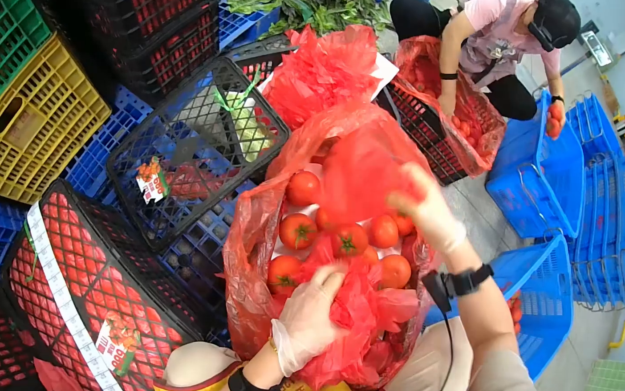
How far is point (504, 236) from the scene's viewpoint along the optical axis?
1.097 m

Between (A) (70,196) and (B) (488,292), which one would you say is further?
(A) (70,196)

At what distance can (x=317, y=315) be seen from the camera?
298 mm

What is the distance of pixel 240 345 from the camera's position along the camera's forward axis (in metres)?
0.405

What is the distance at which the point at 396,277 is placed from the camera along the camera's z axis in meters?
0.509

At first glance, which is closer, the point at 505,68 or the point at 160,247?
the point at 160,247

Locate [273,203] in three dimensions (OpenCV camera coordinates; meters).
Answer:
(-0.065, 0.014, 0.446)

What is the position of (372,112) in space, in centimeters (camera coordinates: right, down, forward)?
(9.4, -13.0, 40.8)

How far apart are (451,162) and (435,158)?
73 mm

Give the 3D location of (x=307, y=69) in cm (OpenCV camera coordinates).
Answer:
(-1.0, -37.3, 74.9)

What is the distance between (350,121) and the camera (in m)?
0.396

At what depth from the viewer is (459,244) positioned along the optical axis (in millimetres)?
340

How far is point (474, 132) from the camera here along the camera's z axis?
1041 mm

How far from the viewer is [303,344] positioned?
27.5 cm

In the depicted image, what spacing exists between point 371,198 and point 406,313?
0.174 meters

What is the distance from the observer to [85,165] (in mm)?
658

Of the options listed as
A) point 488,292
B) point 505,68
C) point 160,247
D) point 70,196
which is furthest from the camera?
point 505,68

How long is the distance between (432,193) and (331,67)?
57.1 cm

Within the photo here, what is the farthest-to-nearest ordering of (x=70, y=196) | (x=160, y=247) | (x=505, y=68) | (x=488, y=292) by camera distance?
(x=505, y=68) → (x=160, y=247) → (x=70, y=196) → (x=488, y=292)

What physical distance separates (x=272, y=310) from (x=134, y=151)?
61.9cm

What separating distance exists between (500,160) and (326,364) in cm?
121.9

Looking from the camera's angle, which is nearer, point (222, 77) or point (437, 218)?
point (437, 218)

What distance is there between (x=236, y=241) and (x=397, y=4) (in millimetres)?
1053
